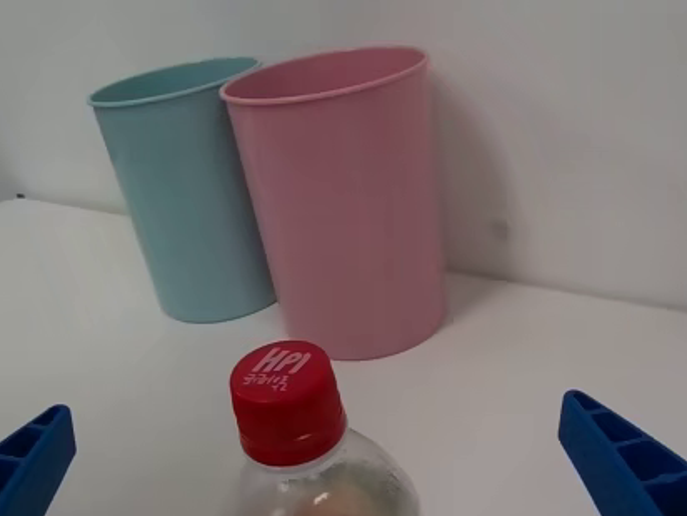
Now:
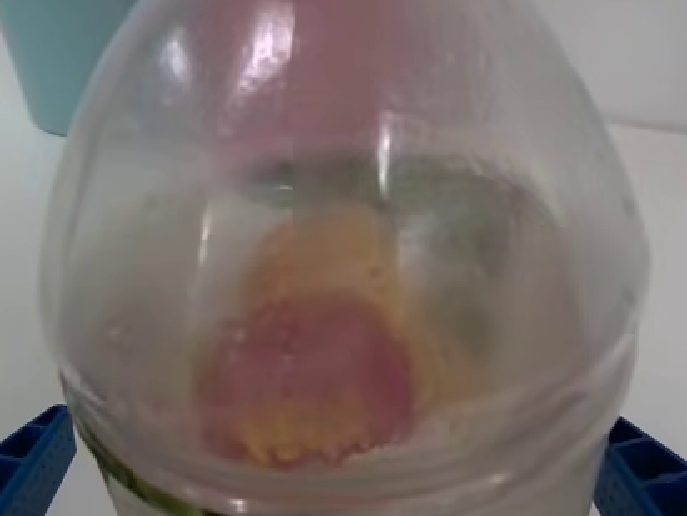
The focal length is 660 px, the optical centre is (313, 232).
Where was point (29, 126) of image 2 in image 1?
[159, 313]
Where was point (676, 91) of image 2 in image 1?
[653, 279]
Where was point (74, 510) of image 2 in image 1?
out of view
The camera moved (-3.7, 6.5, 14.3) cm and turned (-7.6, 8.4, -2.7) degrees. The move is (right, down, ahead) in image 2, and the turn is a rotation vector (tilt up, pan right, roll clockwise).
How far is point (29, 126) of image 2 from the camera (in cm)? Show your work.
Match in image 1: (159, 313)
Lens distortion: small
Without the rotation = (159, 313) rotated by (7.6, -8.4, 2.7) degrees = (52, 217)
Disparity in y = 217 - 126 = 91 px
Pixels from centre = 217 - 232 = -15 px
Depth = (focal length * move down - pixels from centre * move ahead) / disparity = (660 * 6.5 - (-15) * 14.3) / 91 = (4290 - (-214.5)) / 91 = 4504.5 / 91 = 49.5 cm
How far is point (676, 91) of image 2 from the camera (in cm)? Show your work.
Match in image 1: (653, 279)
Lens distortion: small
Without the rotation = (653, 279) rotated by (7.6, -8.4, 2.7) degrees = (537, 204)
Disparity in x = 537 - 676 = -139 px
Pixels from centre = 537 - 313 = 224 px
Depth = (focal length * move right - pixels from centre * move ahead) / disparity = (660 * (-3.7) - 224 * 14.3) / (-139) = (-2442 - 3203.2) / (-139) = -5645.2 / (-139) = 40.6 cm
